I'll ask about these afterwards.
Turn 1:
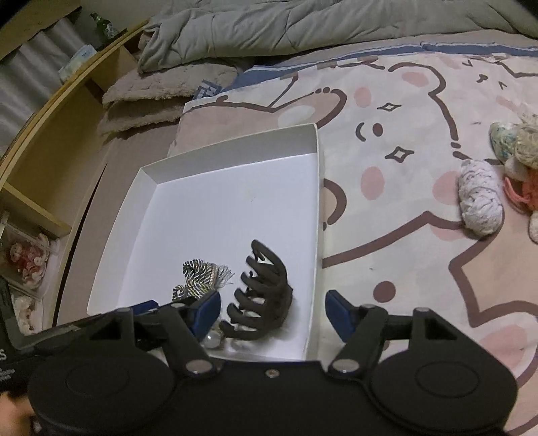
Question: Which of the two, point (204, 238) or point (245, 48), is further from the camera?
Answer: point (245, 48)

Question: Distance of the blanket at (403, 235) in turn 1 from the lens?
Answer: about 8.9 inches

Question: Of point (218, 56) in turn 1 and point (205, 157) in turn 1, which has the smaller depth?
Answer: point (205, 157) in turn 1

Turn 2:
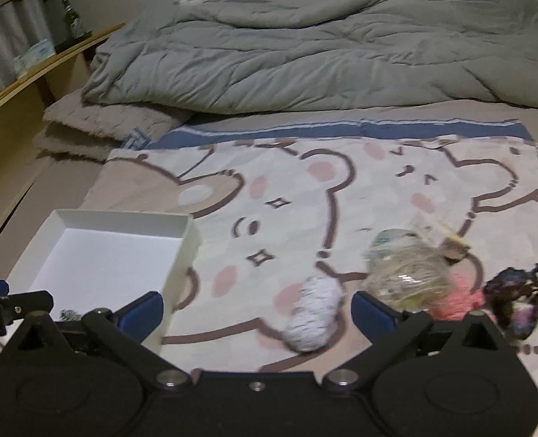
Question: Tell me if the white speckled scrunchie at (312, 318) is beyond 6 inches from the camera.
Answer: yep

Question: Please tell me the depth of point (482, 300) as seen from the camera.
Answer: about 9.9 inches

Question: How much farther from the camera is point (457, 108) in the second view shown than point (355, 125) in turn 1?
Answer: 9.6 inches

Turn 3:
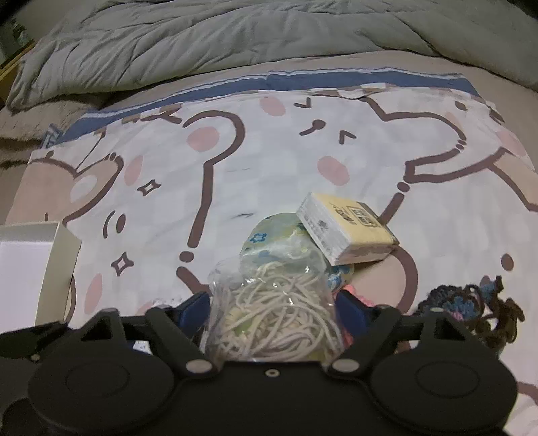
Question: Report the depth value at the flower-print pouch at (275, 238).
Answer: about 8.0 inches

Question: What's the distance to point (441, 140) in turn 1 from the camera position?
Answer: about 9.9 inches

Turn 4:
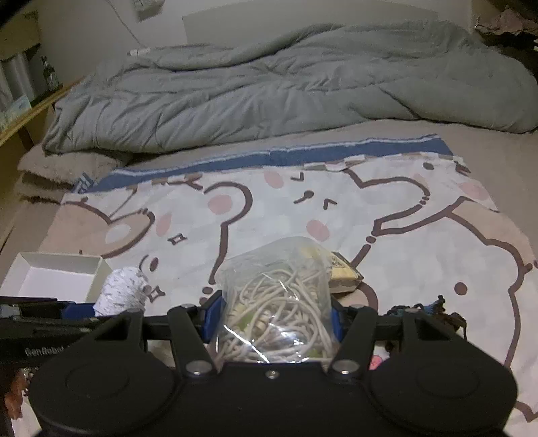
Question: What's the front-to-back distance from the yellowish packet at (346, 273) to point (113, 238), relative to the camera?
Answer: about 5.8 inches

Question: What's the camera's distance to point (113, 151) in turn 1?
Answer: about 25.9 inches

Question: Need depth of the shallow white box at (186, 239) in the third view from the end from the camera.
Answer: about 14.8 inches

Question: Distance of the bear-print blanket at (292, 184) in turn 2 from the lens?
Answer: about 18.0 inches

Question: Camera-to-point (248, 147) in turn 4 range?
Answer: about 22.4 inches

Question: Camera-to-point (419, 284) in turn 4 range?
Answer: about 10.5 inches

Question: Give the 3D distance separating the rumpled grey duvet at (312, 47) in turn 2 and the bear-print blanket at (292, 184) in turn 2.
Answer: about 18.3 inches

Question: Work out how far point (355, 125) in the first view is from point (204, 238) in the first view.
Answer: about 10.2 inches

